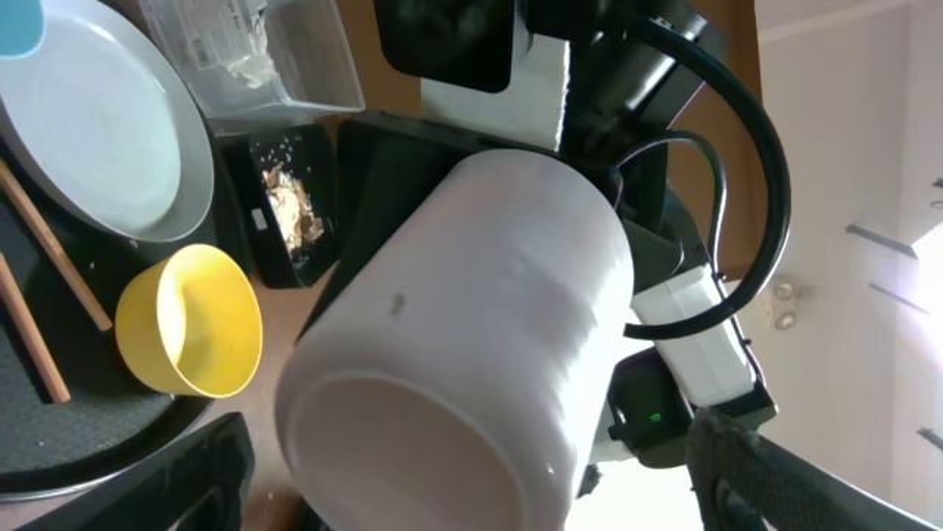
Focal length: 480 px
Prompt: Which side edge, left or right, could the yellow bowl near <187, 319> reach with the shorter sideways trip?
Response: Left.

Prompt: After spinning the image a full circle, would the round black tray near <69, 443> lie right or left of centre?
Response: Left.

